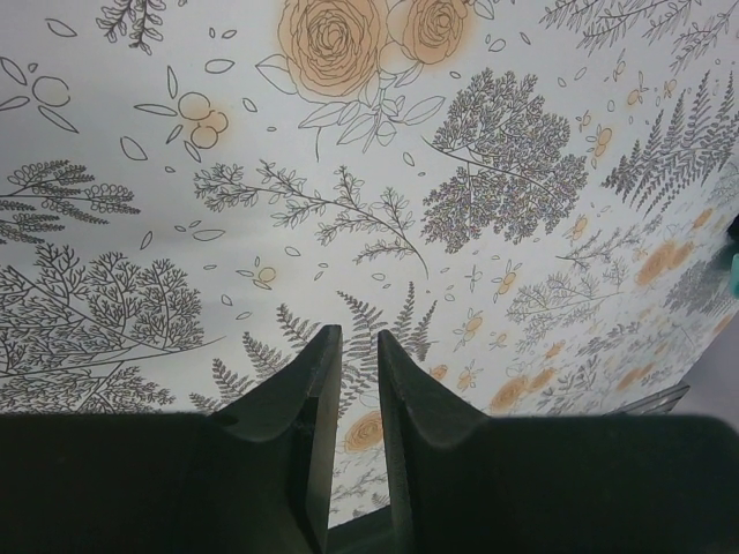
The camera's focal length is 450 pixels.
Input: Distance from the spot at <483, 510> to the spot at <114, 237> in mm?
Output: 150 millimeters.
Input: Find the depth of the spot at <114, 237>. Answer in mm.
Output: 148 millimeters.
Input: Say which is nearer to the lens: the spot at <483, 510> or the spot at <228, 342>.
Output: The spot at <483, 510>.
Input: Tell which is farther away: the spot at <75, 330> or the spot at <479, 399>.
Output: The spot at <479, 399>.
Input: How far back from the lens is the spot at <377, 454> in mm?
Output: 326 millimeters.
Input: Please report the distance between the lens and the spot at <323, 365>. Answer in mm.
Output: 105 millimeters.
